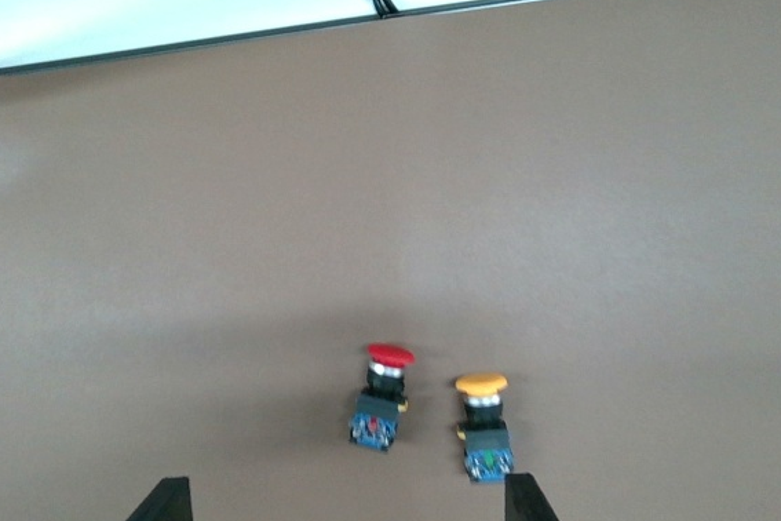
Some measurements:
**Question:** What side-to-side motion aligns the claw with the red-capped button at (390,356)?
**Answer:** Just about 0.7 in right.

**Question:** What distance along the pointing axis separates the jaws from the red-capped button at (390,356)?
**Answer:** 9.6 in.

